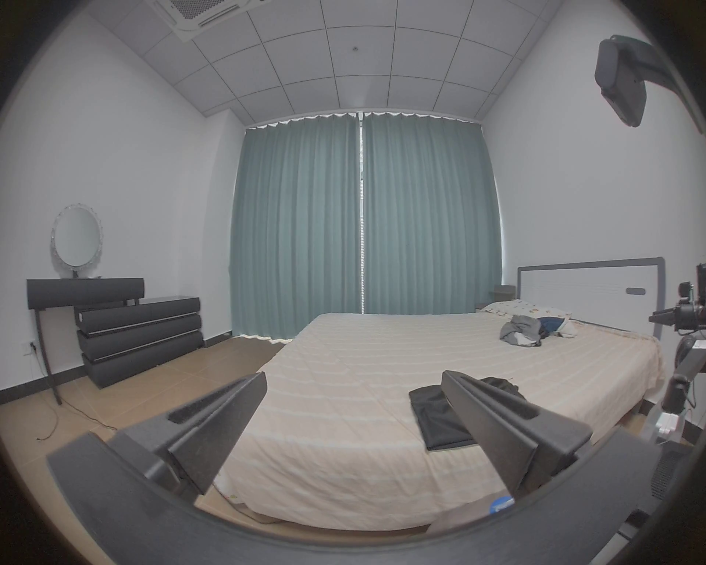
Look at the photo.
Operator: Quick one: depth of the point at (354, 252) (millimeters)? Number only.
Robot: 2020
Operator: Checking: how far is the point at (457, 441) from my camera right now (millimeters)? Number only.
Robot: 285
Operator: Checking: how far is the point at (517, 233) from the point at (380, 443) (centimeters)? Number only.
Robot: 231.7
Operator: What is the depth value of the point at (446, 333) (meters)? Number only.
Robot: 1.060
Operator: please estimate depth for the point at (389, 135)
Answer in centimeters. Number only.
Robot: 195.9
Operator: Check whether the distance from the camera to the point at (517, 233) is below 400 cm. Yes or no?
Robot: Yes.
